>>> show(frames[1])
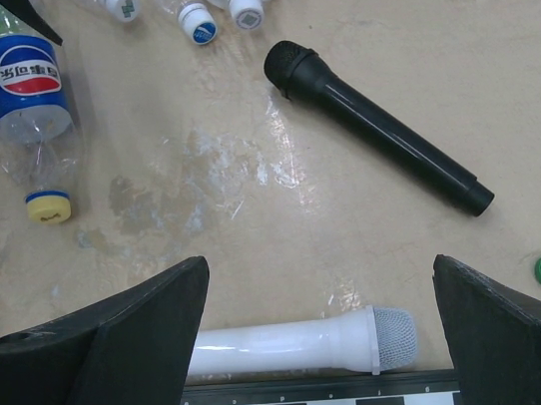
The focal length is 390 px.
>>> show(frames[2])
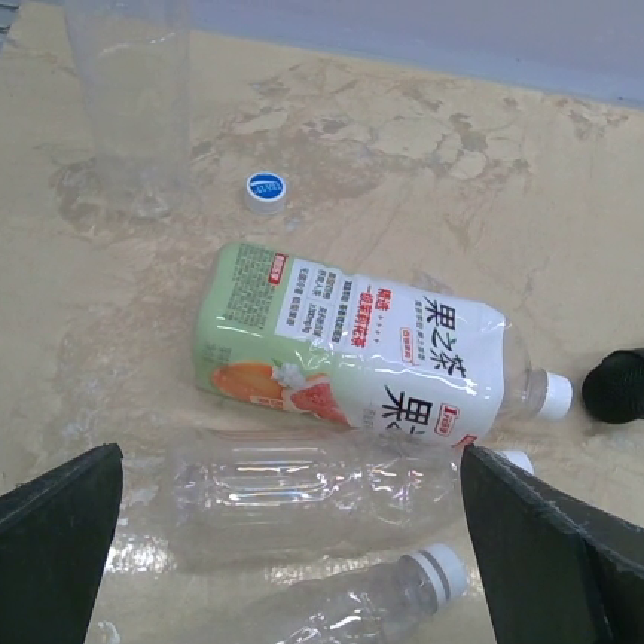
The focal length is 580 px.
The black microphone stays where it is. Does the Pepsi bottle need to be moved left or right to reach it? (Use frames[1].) Right
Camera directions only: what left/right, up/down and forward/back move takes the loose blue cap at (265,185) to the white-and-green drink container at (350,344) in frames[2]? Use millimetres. 57 millimeters right, 121 millimeters down, 119 millimeters back
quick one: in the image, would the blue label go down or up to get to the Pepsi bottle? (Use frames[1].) Down
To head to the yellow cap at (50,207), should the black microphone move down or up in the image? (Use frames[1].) Down
